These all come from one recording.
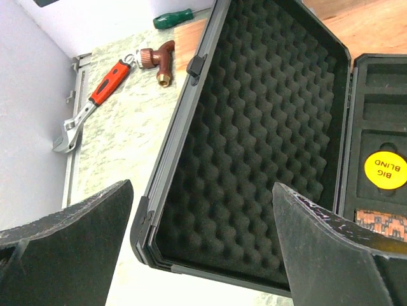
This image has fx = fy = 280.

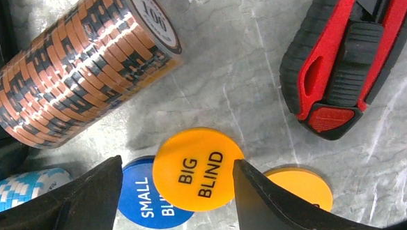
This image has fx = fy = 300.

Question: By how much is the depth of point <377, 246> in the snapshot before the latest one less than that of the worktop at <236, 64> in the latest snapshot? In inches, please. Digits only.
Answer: 3.0

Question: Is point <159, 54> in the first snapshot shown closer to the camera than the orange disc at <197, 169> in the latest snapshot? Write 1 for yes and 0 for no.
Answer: 0

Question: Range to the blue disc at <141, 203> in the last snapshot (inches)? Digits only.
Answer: 6.7

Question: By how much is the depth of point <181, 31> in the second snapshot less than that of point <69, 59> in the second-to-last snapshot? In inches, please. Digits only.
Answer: 21.2

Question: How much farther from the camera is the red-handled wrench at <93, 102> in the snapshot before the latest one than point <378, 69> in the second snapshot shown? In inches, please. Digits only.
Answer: 17.5

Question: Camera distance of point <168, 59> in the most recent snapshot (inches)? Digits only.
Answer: 4.0

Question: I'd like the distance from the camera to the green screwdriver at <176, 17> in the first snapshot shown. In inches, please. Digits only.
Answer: 22.8

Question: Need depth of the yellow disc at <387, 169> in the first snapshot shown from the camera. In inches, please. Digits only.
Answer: 12.7

